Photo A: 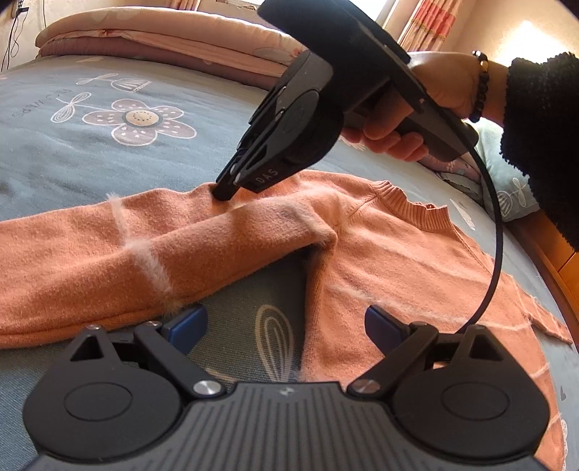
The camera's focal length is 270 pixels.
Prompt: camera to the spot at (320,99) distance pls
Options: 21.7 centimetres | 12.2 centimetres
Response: 12.2 centimetres

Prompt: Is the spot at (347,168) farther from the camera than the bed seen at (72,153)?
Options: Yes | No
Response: Yes

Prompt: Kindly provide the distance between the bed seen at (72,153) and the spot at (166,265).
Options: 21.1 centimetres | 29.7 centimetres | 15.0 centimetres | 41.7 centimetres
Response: 21.1 centimetres

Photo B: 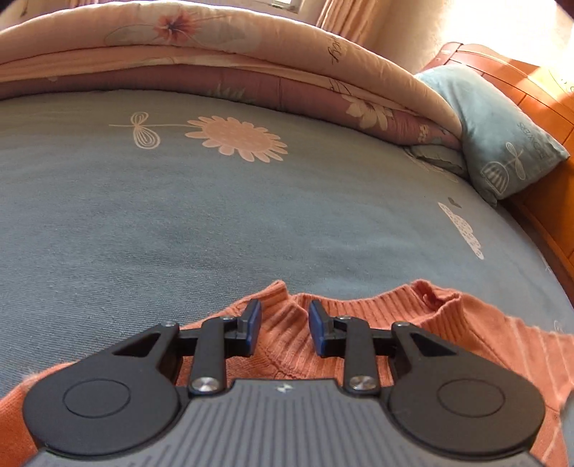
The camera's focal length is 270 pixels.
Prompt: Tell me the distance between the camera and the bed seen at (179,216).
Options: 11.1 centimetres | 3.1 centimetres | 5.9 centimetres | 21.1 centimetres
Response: 21.1 centimetres

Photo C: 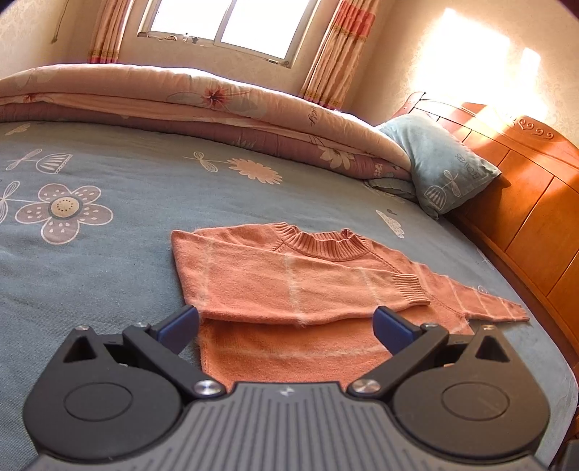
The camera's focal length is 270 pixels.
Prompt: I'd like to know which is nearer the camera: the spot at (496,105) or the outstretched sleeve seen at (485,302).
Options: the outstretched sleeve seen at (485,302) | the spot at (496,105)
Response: the outstretched sleeve seen at (485,302)

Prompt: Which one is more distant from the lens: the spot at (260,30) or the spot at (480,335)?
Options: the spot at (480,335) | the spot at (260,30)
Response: the spot at (260,30)

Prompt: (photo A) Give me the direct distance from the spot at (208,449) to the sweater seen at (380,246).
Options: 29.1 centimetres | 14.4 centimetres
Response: 29.1 centimetres

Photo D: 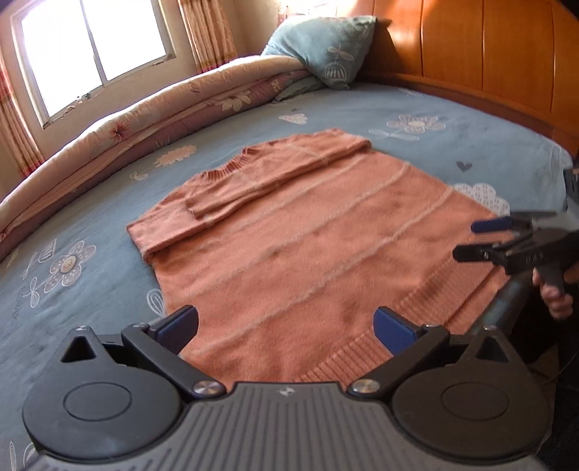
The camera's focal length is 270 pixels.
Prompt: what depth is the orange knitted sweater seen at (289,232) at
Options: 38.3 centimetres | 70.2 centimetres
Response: 38.3 centimetres

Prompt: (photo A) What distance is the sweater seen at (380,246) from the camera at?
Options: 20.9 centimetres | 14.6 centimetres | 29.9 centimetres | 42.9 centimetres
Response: 29.9 centimetres

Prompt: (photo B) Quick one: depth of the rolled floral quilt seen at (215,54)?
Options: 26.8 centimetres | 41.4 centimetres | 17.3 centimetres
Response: 41.4 centimetres

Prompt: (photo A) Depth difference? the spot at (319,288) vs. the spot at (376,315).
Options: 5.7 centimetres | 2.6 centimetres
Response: 5.7 centimetres

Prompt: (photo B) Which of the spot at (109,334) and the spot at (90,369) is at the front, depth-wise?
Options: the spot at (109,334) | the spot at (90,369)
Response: the spot at (90,369)

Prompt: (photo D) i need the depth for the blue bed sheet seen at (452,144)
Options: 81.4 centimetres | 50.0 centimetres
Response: 50.0 centimetres

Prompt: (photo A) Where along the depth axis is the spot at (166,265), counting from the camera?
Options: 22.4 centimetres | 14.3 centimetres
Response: 14.3 centimetres

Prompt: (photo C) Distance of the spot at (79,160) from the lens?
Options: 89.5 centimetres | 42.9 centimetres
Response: 42.9 centimetres

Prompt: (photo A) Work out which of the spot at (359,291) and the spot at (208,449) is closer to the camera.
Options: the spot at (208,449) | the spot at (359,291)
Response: the spot at (208,449)

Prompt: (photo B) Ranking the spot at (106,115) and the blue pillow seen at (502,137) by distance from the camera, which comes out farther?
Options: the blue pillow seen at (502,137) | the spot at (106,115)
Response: the blue pillow seen at (502,137)

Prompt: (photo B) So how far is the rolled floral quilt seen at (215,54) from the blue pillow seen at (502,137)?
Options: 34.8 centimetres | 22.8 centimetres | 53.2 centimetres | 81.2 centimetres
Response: 81.2 centimetres

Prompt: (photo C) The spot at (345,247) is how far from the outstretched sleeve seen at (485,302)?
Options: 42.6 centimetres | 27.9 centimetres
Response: 42.6 centimetres

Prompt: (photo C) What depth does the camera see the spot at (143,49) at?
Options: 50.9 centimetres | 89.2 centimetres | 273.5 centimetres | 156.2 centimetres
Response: 156.2 centimetres

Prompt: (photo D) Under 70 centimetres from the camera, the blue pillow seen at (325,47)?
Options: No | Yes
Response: No

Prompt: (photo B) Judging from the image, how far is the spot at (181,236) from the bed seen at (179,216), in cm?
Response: 2.3 centimetres

